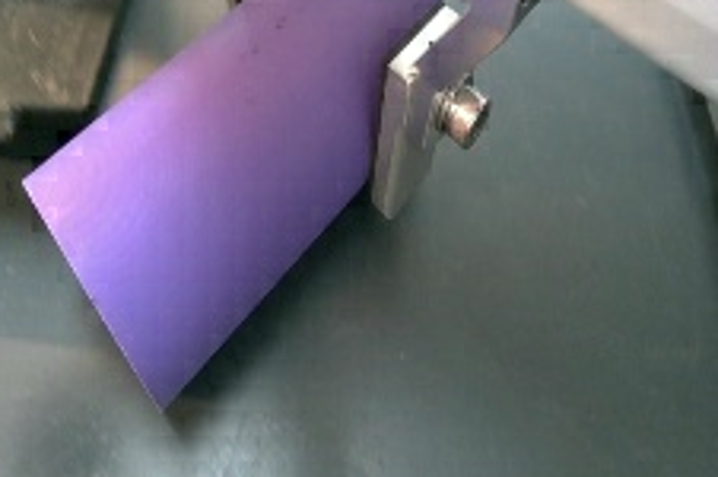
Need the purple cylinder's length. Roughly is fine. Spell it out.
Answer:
nine centimetres
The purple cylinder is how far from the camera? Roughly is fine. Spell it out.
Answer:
eleven centimetres
